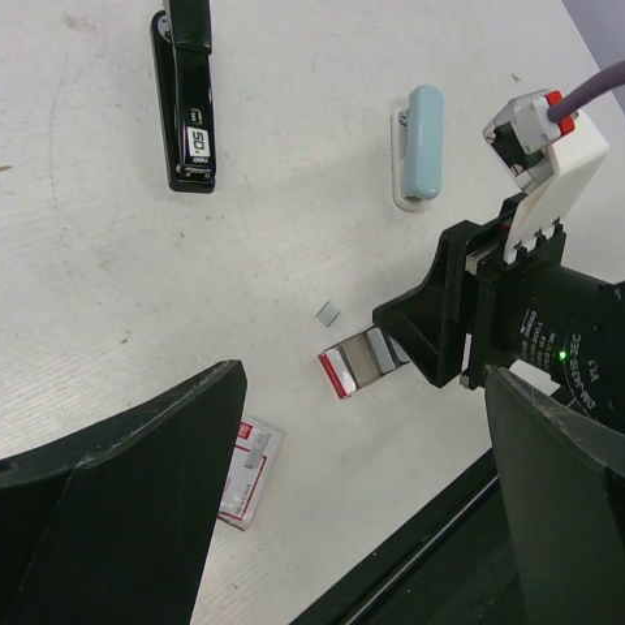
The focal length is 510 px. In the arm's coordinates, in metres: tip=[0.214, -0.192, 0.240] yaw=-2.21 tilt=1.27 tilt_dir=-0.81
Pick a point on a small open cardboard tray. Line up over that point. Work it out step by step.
Small open cardboard tray: pixel (357, 365)
Where the gripper would land: (208, 443)
Gap right in the picture ≈ 0.105 m
Gap up in the picture ≈ 0.067 m
Picture right, in the arm's axes = (cos(yaw), sin(yaw)) = (cos(-2.21), sin(-2.21)) = (-0.597, -0.803)
Picture up, in the arm's axes = (-sin(yaw), cos(yaw)) = (0.803, -0.597)
Move = gap right × picture right + gap up × picture up = 0.105 × (-0.597, -0.803) + 0.067 × (0.803, -0.597) = (-0.009, -0.124) m
Goal = tip + move = (0.214, -0.192) + (-0.009, -0.124) = (0.205, -0.316) m
Distance to move = √((-0.009)² + (-0.124)²) = 0.124 m
Lined up before moving (within 0.02 m)? 0.124 ≥ 0.02, so no
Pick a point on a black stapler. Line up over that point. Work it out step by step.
Black stapler: pixel (188, 98)
Where the gripper would land: (208, 443)
Gap right in the picture ≈ -0.051 m
Gap up in the picture ≈ 0.221 m
Picture right, in the arm's axes = (cos(yaw), sin(yaw)) = (cos(-2.21), sin(-2.21)) = (-0.597, -0.803)
Picture up, in the arm's axes = (-sin(yaw), cos(yaw)) = (0.803, -0.597)
Move = gap right × picture right + gap up × picture up = -0.051 × (-0.597, -0.803) + 0.221 × (0.803, -0.597) = (0.208, -0.091) m
Goal = tip + move = (0.214, -0.192) + (0.208, -0.091) = (0.422, -0.283) m
Distance to move = √(0.208² + (-0.091)²) = 0.227 m
Lined up before moving (within 0.02 m)? 0.227 ≥ 0.02, so no
